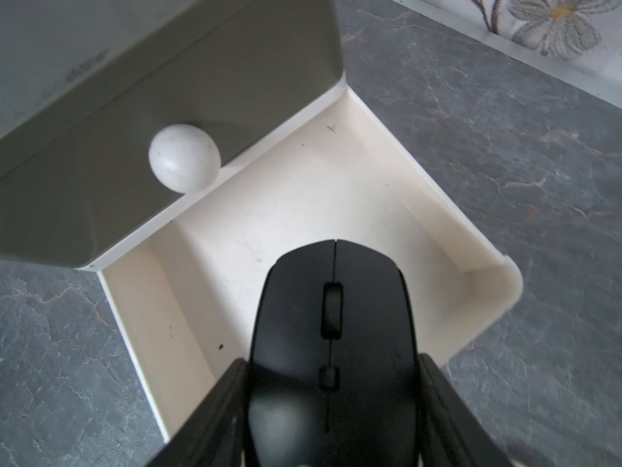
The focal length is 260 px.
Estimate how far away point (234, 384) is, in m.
0.080
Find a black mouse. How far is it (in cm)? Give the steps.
Pixel: (334, 373)
Opposite edges: (250, 353), (416, 354)
Size in pixels = √((416 - 250)² + (354 - 353)²) = 166 px
Actual size ≈ 5.2 cm
Depth = focal length × actual size / size in pixels = 260 × 5.2 / 166 = 8.1 cm
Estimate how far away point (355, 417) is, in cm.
7.3
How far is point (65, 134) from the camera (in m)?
0.092
